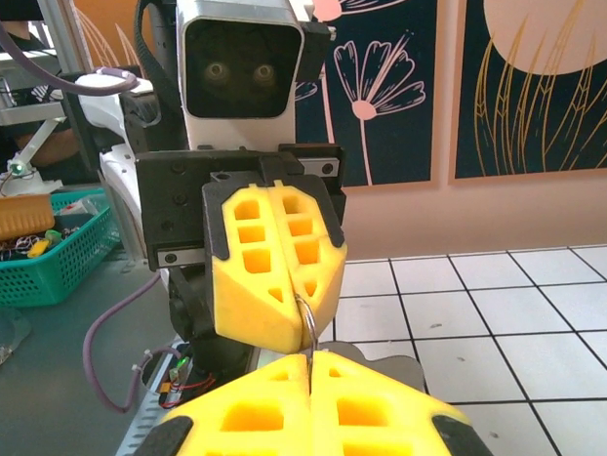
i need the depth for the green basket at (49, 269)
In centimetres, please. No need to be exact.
I'd estimate 61 cm.
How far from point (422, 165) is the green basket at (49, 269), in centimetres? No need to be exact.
About 65 cm, straight-line.
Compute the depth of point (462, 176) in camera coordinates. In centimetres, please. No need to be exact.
Maybe 69 cm.
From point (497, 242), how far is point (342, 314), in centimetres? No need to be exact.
Close to 37 cm.
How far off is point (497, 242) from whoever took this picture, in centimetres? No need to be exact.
It's 73 cm away.
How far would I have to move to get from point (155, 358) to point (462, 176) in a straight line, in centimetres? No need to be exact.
Just about 58 cm.
